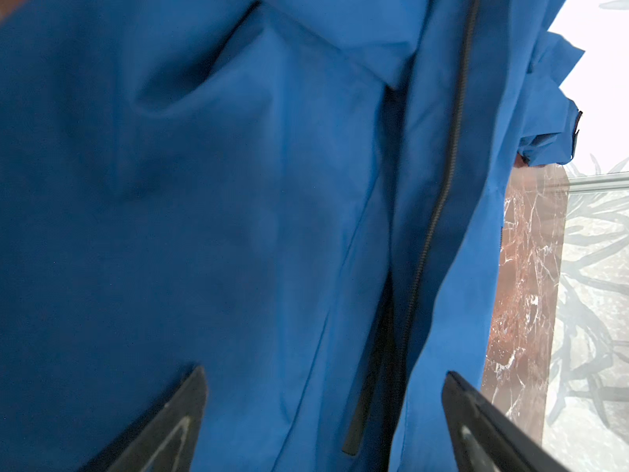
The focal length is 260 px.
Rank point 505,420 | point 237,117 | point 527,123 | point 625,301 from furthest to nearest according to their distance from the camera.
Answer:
point 625,301 → point 527,123 → point 237,117 → point 505,420

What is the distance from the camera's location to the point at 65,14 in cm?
7.9

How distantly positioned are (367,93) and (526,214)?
1.514 ft

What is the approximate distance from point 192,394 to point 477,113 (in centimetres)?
18.0

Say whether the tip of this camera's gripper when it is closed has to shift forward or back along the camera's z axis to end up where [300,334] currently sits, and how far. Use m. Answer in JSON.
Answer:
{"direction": "forward", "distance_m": 0.046}

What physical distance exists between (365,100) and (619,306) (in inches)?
32.32

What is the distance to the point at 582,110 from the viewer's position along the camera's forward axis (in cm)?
52.2

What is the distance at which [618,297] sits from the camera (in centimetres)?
59.3

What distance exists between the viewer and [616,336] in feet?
1.893

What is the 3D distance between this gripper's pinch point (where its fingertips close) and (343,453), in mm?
123

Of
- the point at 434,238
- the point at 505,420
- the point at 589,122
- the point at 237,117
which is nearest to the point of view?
the point at 505,420

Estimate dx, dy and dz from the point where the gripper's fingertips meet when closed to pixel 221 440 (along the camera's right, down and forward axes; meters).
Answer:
(-0.041, 0.030, 0.019)

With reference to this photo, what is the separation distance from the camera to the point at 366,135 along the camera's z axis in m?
0.170

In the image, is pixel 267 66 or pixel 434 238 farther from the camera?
pixel 434 238

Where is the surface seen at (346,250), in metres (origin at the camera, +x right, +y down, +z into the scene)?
(0.020, 0.008, 0.164)

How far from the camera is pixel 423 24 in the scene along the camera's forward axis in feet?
0.521

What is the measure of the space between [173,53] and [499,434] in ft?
0.497

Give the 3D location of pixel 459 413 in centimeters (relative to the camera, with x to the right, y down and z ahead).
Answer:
(4.9, 5.6, 8.8)

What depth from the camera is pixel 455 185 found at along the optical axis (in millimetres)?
152

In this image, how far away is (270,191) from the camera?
0.121 meters

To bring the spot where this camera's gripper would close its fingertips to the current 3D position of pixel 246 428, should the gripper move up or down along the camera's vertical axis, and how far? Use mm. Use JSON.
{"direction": "down", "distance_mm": 29}

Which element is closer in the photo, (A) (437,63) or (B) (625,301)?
(A) (437,63)

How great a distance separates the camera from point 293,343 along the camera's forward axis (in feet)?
0.450

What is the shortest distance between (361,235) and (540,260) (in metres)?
0.562

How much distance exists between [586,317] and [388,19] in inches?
32.90

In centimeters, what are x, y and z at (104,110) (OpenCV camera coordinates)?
(-6.8, -3.8, 8.8)

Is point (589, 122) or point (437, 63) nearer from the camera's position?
point (437, 63)
